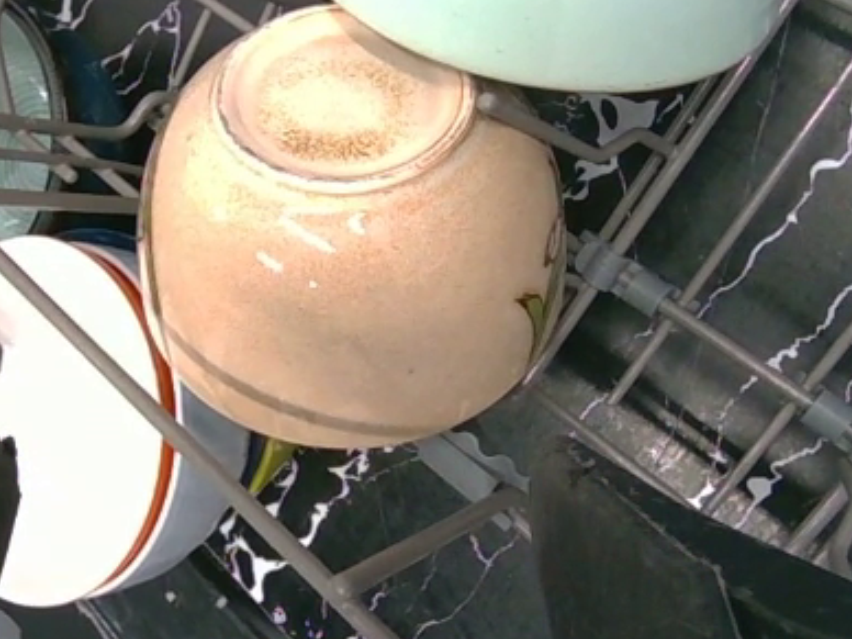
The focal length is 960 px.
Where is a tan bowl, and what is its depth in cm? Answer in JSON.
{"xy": [350, 218], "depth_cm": 20.0}
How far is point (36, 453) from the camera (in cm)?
30.7
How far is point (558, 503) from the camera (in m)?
0.132
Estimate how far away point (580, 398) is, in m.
0.321
